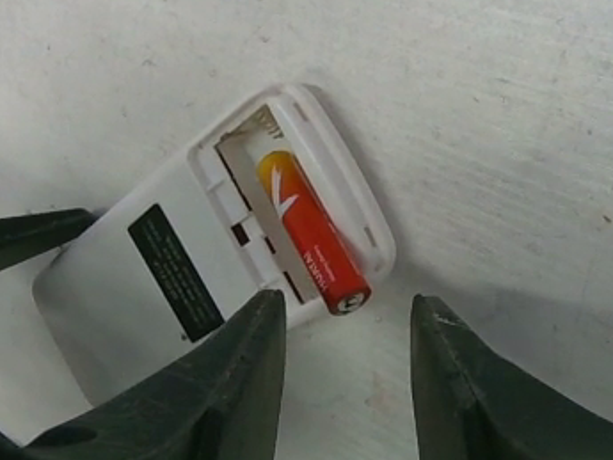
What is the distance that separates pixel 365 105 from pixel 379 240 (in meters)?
0.032

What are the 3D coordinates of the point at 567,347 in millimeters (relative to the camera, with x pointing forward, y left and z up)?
(149, -57, -26)

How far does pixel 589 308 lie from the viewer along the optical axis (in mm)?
144

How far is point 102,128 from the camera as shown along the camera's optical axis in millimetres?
221

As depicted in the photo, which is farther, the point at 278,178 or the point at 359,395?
the point at 359,395

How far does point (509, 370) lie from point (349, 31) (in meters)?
0.092

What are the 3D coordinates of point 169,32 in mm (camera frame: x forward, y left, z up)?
(193, 37, 54)

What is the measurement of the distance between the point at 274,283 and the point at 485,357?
0.080m

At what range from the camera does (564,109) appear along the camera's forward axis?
135 millimetres

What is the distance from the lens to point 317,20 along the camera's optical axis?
0.538 ft

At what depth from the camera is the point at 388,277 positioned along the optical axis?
0.172 metres

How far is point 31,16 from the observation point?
226mm

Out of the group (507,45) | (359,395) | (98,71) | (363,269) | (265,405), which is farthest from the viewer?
(98,71)

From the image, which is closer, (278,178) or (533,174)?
(533,174)

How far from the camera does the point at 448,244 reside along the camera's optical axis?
6.28 inches

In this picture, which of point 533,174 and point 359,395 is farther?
point 359,395

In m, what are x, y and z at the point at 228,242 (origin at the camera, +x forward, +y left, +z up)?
(0.178, 0.019, -0.003)

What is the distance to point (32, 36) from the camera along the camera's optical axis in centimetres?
22.9

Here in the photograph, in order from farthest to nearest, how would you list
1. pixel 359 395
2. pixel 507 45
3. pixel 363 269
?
1. pixel 359 395
2. pixel 363 269
3. pixel 507 45

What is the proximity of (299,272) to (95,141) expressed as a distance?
91 millimetres

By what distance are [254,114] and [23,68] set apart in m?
0.107

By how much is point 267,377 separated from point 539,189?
0.069 meters

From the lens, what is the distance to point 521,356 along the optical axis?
0.513ft
